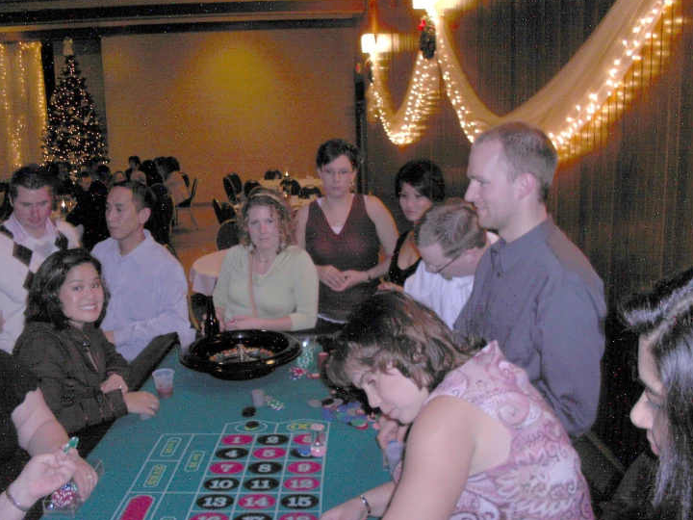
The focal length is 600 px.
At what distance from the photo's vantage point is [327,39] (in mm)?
12234

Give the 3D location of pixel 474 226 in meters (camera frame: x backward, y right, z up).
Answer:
(-2.11, 0.45, 0.12)

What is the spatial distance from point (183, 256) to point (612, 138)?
662cm

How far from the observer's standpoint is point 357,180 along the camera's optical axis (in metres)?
11.6

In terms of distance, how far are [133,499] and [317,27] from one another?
1199 cm

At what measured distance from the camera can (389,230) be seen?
330 cm

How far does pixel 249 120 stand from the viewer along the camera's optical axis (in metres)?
12.5

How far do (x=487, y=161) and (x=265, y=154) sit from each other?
11.3 m

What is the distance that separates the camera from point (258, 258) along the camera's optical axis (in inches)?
112

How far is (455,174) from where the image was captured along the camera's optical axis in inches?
182

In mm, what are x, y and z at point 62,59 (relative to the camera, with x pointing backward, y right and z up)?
(-13033, -6227, 4394)

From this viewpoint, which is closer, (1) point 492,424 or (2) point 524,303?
(1) point 492,424

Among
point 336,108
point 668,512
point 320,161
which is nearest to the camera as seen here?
point 668,512

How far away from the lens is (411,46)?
6360 mm

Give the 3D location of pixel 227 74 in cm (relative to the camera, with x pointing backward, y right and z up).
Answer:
(-1232, -246, 384)

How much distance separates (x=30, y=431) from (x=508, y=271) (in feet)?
4.67

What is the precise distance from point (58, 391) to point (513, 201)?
1514mm

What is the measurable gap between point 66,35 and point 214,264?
35.2 feet

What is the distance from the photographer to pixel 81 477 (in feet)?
4.73

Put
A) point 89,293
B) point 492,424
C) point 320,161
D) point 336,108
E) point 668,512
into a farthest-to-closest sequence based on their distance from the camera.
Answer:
point 336,108 > point 320,161 > point 89,293 > point 492,424 > point 668,512

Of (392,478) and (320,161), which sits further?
(320,161)

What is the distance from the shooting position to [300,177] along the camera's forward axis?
1217 cm

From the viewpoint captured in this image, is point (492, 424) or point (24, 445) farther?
point (24, 445)
